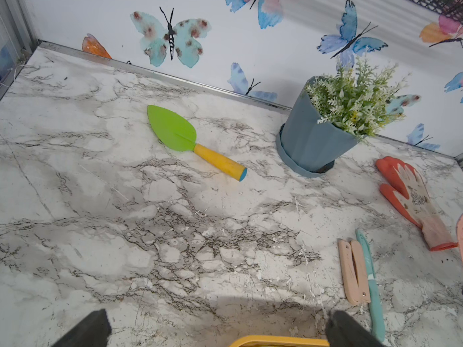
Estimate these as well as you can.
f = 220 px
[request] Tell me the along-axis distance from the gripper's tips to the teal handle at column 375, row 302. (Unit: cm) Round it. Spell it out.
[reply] nineteen centimetres
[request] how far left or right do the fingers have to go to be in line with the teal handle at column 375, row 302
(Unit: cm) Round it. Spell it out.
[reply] twenty-six centimetres right
